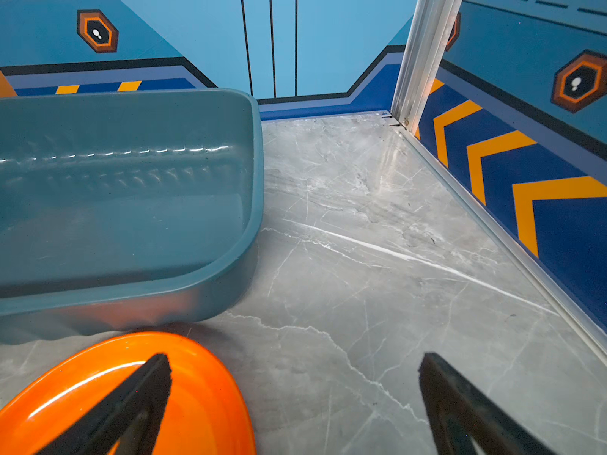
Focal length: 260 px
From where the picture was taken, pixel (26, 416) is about 13.9cm away.
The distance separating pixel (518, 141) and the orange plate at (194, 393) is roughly 38.9cm.
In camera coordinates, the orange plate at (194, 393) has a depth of 15.2cm.
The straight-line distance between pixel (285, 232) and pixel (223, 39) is 28.9cm.
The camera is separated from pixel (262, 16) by 34.1cm.
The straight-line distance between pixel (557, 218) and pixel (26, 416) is 44.7cm.
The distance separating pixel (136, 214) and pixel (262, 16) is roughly 29.7cm.
